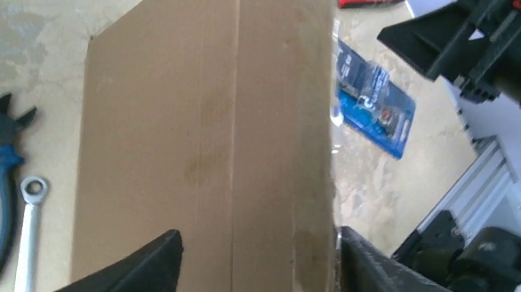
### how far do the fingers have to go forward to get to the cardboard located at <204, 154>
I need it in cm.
4.8 centimetres

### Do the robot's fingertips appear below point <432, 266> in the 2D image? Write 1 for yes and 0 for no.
0

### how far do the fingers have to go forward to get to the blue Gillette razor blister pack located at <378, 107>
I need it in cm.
33.4 centimetres

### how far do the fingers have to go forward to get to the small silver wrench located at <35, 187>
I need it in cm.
12.2 centimetres

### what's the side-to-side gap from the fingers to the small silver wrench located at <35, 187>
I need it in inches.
7.9 inches left

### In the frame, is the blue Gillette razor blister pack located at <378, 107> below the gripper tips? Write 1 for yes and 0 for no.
0

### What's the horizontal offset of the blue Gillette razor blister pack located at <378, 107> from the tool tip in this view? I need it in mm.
144 millimetres right

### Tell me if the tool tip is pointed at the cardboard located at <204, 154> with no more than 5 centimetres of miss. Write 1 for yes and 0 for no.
1

